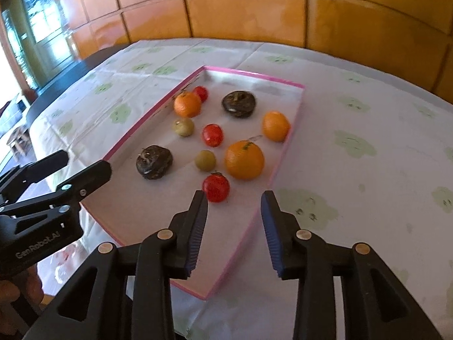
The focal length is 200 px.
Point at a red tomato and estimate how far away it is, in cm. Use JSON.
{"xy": [215, 186], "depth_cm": 19.1}
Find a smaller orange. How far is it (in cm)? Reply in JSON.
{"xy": [275, 124], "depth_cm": 23.4}
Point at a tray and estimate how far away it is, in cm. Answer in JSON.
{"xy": [131, 207], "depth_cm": 20.0}
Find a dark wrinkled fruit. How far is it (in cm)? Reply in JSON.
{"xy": [155, 159], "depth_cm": 21.0}
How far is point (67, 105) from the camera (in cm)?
41.4
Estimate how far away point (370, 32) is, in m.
0.35
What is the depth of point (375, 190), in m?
0.20
